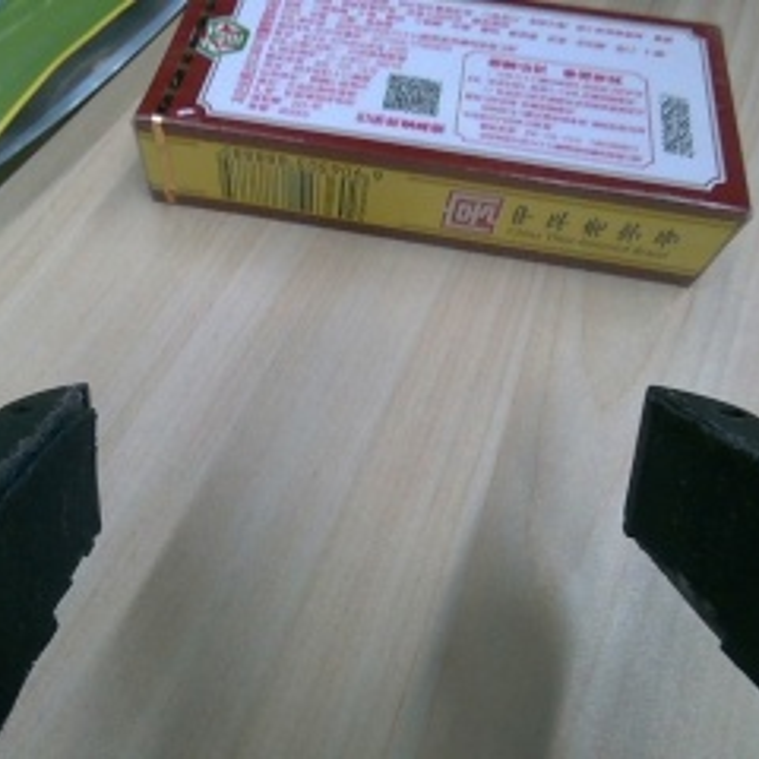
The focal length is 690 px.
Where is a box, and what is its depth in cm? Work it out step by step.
Location: (501, 128)
Endpoints: (155, 77), (740, 160)
Size in the image = sqrt((740 - 155)^2 + (160 - 77)^2) = 591 px
True size ≈ 11.8 cm
Depth = focal length * true size / size in the image = 690 * 11.8 / 591 = 13.8 cm
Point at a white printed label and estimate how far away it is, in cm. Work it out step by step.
Location: (491, 80)
Endpoints: (246, 44), (712, 111)
Size in the image = sqrt((712 - 246)^2 + (111 - 44)^2) = 471 px
True size ≈ 9.8 cm
Depth = focal length * true size / size in the image = 690 * 9.8 / 471 = 14.4 cm
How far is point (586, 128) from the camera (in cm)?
13.6
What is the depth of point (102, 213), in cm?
15.7
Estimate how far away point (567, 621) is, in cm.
11.6
